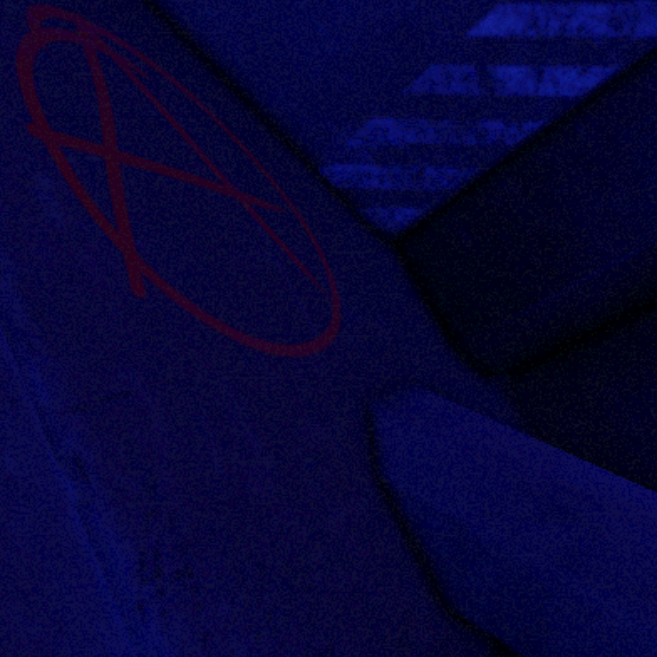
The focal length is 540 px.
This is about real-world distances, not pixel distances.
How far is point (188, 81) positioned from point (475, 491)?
2584mm

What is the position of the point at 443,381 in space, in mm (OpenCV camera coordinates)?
(730, 368, 3663)

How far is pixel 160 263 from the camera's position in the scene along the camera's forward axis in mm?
2030

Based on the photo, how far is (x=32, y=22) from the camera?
86.8 inches

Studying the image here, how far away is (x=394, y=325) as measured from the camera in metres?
3.51

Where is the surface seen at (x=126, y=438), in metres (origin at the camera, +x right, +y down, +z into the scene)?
(-0.60, 0.32, 1.49)

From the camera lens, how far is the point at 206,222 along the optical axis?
8.02 ft

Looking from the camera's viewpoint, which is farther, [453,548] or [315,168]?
[315,168]

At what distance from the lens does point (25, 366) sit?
137 cm

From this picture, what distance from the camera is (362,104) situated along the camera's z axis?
11.8ft

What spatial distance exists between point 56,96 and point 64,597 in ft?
6.03

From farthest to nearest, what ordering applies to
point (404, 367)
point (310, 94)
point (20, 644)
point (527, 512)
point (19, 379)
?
point (310, 94), point (404, 367), point (527, 512), point (20, 644), point (19, 379)

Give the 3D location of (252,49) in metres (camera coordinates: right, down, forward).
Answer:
(-0.48, -1.64, 3.37)

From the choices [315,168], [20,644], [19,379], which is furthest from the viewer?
[315,168]

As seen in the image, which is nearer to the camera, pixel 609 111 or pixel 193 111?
pixel 193 111

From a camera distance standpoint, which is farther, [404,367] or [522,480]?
[404,367]

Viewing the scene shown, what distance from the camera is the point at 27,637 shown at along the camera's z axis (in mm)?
1472

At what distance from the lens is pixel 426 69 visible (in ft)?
11.4

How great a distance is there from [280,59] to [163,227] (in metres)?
1.75

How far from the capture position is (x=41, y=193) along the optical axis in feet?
5.71

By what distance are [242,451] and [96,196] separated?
3.55ft

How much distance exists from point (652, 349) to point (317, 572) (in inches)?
122

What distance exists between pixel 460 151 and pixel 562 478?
220 centimetres
